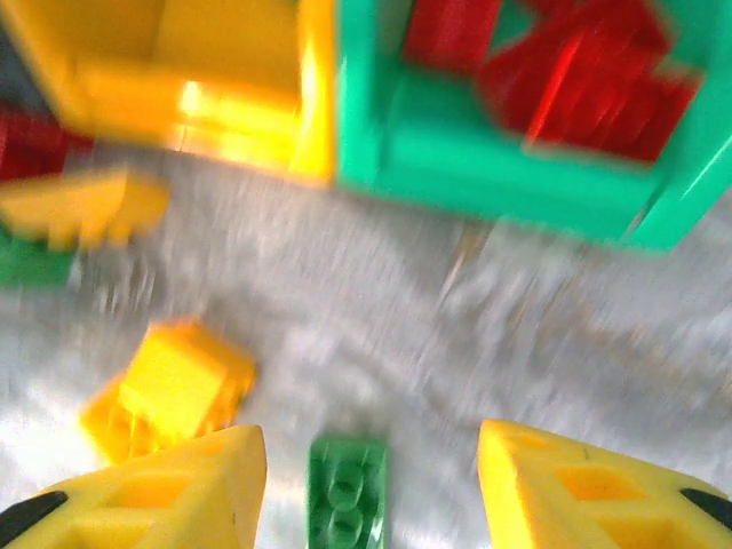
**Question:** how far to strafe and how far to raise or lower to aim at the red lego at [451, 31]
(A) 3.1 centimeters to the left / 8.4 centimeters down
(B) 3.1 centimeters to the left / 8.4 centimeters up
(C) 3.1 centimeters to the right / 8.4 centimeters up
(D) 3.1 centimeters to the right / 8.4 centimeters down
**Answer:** C

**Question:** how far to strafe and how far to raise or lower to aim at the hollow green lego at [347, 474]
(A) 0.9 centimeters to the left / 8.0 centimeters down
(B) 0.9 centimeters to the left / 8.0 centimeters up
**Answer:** A

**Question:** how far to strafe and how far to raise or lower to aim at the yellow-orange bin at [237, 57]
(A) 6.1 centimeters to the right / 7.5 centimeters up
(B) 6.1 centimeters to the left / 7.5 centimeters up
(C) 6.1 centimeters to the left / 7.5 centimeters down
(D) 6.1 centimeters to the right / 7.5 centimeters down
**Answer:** B

